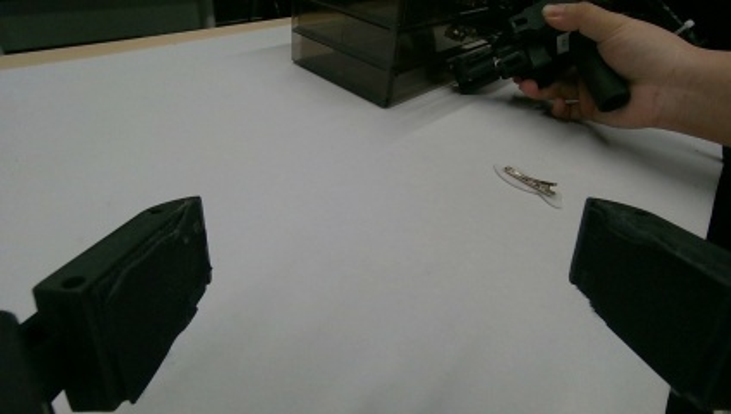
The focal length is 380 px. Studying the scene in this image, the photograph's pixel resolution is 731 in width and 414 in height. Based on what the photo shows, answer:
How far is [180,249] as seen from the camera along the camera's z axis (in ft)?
0.261

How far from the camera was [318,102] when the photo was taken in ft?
1.122

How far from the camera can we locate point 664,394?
166 mm

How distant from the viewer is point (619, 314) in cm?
7.7

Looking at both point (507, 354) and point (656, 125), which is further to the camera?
point (656, 125)

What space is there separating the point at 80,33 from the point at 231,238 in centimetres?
115.2

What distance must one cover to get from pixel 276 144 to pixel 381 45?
129 millimetres

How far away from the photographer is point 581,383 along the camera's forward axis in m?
0.165

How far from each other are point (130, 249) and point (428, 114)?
316 mm

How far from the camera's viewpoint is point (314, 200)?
23.7 centimetres

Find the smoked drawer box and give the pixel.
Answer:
[371,42]

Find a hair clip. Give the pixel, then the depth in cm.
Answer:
(528, 181), 28.4 cm

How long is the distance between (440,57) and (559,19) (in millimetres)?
109

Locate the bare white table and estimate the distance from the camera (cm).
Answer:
(285, 173), 25.5 cm

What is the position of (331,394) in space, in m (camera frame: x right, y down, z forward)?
(-0.014, 0.075, 0.149)

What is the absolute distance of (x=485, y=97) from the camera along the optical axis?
0.400 metres

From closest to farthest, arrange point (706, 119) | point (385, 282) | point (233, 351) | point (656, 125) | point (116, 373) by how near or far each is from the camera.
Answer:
1. point (116, 373)
2. point (233, 351)
3. point (385, 282)
4. point (706, 119)
5. point (656, 125)

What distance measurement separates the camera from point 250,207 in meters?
0.225

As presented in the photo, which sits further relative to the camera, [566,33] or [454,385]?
[566,33]

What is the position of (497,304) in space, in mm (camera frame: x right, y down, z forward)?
(68, 50, 193)
